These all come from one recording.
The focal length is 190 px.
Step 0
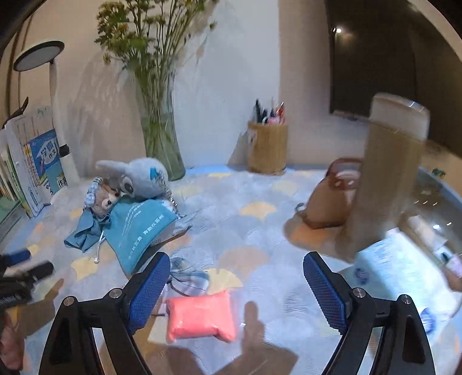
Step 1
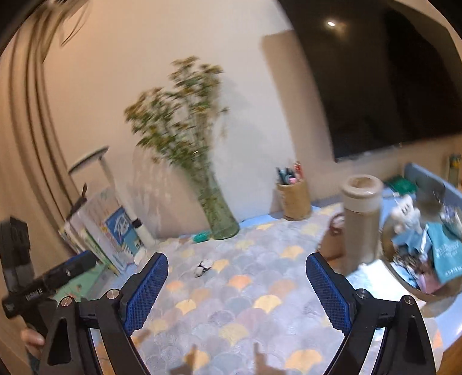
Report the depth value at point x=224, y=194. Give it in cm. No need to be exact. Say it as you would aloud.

sixty-one centimetres

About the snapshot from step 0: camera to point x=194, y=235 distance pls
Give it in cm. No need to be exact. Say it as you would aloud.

twenty-five centimetres

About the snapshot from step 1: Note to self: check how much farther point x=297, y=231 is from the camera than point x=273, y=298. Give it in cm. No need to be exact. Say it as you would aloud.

fifteen centimetres

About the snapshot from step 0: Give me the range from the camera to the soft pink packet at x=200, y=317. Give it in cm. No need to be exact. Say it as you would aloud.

fourteen centimetres

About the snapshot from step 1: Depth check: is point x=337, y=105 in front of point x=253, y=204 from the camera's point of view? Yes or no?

yes

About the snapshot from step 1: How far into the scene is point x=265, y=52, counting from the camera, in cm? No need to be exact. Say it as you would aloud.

forty-four centimetres

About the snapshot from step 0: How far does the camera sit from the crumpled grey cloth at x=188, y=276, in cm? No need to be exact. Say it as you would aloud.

twenty centimetres

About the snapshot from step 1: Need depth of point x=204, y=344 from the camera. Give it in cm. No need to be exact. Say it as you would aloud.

twenty-six centimetres

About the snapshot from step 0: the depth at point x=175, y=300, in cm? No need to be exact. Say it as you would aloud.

fifteen centimetres

